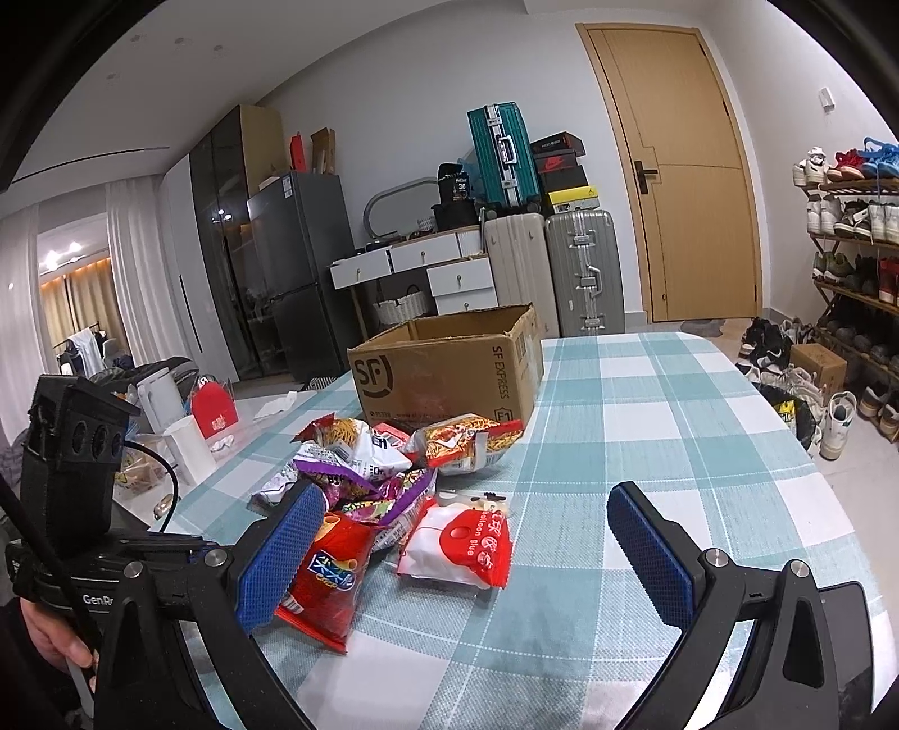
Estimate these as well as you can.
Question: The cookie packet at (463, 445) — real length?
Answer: 104 mm.

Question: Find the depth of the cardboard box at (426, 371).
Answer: 392 mm.

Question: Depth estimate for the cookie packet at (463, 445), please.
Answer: 292 mm.

